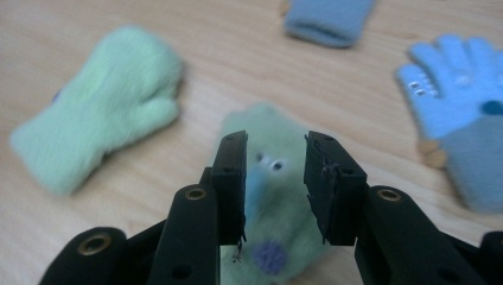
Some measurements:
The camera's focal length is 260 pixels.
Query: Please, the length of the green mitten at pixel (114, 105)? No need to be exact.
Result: 4 inches
